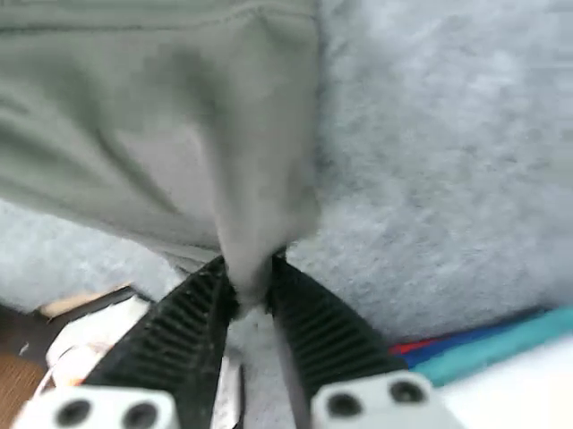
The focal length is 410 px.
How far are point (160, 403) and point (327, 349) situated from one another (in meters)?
0.04

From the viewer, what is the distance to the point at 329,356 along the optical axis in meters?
0.09

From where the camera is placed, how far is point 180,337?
0.305 feet

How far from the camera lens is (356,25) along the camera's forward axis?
13.5cm

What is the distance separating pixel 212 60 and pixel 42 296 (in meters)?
0.15

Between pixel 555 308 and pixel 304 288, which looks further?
pixel 555 308

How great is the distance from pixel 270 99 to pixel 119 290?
129 mm

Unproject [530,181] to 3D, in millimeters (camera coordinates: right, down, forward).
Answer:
(98, -10, 160)

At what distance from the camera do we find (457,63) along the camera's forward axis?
0.456ft

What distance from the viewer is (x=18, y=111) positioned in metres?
0.15

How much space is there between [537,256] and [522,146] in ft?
0.18

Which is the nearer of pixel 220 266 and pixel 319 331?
pixel 319 331

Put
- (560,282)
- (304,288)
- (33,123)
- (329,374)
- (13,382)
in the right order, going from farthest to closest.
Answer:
(13,382) → (560,282) → (33,123) → (304,288) → (329,374)

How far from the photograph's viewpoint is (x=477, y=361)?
175 millimetres

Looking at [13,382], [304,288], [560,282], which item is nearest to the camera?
[304,288]

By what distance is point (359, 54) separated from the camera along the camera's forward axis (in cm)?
14.0

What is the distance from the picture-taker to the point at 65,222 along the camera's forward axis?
7.28 inches

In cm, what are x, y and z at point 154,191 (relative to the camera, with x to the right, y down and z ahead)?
(-5.0, -0.6, 16.1)

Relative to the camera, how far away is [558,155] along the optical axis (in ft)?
0.51

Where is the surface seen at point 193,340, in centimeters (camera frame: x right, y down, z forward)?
(-2.0, 3.0, 9.2)

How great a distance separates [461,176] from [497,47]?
4.8 cm

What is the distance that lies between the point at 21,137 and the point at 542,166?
197mm

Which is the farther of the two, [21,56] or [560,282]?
[560,282]
